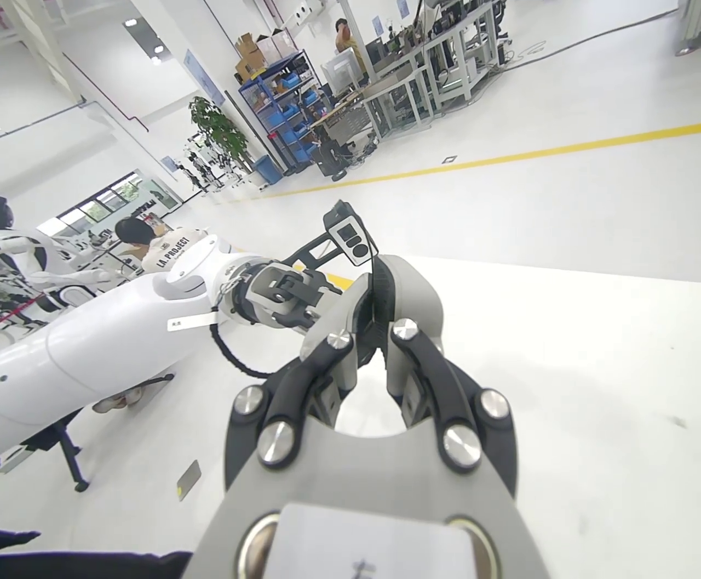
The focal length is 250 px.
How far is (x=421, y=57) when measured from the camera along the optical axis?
3.19 m

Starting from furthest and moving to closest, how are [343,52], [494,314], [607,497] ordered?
[343,52] → [494,314] → [607,497]

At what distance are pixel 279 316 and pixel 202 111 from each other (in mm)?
5872

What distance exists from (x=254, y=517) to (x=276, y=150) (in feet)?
17.83

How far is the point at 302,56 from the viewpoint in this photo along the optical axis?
13.382ft

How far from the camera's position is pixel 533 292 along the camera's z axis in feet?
1.28

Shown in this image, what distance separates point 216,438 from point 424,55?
4.27 m

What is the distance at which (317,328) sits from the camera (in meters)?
0.09

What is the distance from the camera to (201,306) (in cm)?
25.5

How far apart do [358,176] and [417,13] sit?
212.2cm

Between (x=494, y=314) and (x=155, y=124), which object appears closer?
(x=494, y=314)

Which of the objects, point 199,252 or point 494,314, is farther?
point 494,314

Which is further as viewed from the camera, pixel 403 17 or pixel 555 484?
pixel 403 17

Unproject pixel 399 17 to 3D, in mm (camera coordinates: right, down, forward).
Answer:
(453, -4114, 3979)

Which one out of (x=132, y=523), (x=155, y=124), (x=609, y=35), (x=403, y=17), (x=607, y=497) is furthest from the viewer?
(x=155, y=124)

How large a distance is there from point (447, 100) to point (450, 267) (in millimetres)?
3721

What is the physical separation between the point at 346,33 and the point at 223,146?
2.96m

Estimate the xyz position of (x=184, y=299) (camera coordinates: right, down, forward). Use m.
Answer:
(-0.194, 0.029, 0.252)

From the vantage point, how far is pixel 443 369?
0.243 ft

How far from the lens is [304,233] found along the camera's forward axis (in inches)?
111.03

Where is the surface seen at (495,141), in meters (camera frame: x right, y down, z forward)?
(1.143, -1.187, 2.241)

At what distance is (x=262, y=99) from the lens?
4136mm

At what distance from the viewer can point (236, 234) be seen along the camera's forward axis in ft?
13.02
